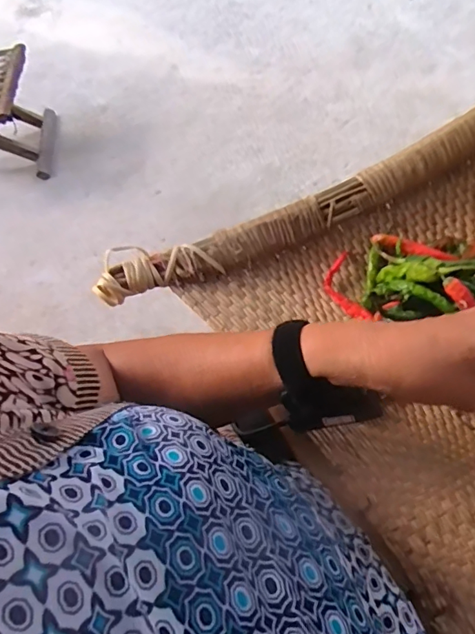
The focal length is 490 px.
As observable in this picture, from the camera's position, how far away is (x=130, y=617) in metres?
0.19

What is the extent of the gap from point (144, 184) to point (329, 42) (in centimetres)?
80.0

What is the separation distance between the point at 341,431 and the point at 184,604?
0.23 m

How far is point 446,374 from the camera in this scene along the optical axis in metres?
0.29

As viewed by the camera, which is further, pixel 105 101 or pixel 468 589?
pixel 105 101

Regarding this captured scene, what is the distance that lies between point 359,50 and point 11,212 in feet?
3.75

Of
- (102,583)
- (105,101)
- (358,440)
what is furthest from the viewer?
(105,101)

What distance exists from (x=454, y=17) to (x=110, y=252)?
1617 millimetres

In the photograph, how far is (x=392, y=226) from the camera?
513mm

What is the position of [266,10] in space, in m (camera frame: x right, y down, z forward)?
(0.101, -1.050, 1.687)

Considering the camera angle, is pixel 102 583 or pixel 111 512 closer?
pixel 102 583

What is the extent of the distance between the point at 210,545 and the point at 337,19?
6.001 ft

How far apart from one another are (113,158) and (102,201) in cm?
14.5

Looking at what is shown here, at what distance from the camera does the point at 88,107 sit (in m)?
1.41

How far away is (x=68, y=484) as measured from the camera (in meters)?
0.22

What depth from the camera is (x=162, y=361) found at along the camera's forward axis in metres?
0.36

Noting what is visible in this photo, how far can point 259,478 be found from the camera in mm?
291

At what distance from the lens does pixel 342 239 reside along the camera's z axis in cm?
51.0

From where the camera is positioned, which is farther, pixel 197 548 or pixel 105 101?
pixel 105 101

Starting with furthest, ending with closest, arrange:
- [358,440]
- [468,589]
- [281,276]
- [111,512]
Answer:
[281,276]
[358,440]
[468,589]
[111,512]

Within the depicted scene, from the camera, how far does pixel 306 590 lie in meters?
0.24

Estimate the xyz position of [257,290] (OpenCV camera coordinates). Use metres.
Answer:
(0.021, -0.027, 0.498)

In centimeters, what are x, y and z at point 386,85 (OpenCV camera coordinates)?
(44.0, -67.9, 142.6)
